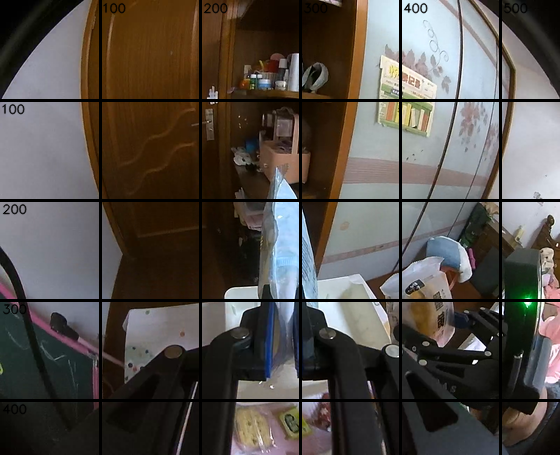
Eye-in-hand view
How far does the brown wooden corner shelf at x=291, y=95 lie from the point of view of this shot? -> 0.607 m
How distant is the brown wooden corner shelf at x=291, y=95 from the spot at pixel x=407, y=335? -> 0.728 m
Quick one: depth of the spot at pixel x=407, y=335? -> 0.158 m
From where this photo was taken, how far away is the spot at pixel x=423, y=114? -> 0.719 m
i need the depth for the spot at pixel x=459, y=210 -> 1.413 m
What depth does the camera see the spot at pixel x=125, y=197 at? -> 1.147 m
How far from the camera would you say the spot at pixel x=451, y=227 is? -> 1.541 m
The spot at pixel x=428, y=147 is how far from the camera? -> 0.856 m
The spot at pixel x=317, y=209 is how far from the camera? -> 0.939 m
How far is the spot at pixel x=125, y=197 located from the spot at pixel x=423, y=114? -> 1.777 m
